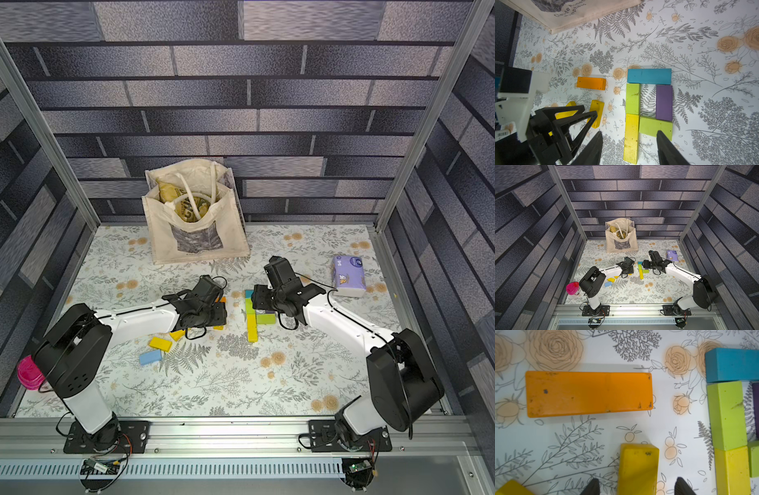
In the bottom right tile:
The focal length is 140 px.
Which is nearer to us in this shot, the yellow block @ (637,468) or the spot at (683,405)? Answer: yellow block @ (637,468)
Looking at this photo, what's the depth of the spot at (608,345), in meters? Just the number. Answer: 0.113
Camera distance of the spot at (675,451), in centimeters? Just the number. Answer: 12.8
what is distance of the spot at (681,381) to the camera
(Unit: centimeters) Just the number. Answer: 12.8
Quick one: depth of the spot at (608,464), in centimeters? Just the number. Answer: 11.6
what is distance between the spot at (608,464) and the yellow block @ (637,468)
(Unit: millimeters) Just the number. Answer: 25
